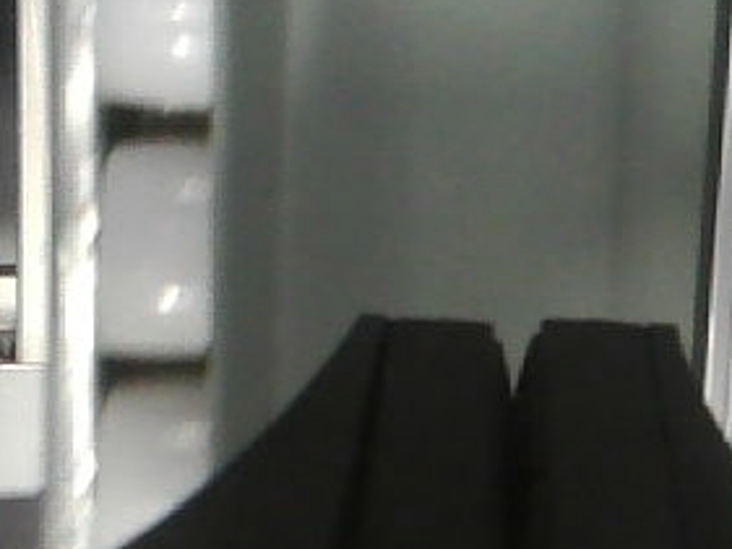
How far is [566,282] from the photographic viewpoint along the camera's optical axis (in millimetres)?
200

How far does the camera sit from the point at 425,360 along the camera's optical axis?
0.109 metres

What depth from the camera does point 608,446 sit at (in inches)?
3.75

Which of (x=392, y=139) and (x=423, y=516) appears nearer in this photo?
(x=423, y=516)

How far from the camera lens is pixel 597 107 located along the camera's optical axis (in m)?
0.194

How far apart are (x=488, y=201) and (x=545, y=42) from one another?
0.026 meters

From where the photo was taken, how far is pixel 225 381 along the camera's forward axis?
0.195 meters

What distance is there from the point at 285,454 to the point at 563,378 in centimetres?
2.4

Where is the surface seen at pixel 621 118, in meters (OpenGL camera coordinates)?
(0.039, 0.024, -0.195)

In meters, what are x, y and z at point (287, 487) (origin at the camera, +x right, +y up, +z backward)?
(-0.005, -0.014, -0.089)

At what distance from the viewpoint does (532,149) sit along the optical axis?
195mm

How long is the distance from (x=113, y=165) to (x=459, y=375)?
0.092 metres

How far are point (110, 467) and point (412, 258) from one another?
0.052 meters

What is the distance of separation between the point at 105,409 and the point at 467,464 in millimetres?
106

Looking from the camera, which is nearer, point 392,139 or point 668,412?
point 668,412

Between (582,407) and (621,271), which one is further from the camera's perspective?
(621,271)

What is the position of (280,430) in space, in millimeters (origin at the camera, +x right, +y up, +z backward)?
(-6, -11, -98)

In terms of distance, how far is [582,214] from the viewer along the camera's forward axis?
0.198 meters

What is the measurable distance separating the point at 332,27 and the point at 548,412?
10.5cm

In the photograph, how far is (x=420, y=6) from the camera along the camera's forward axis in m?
0.190

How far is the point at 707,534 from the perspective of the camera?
8.6 cm
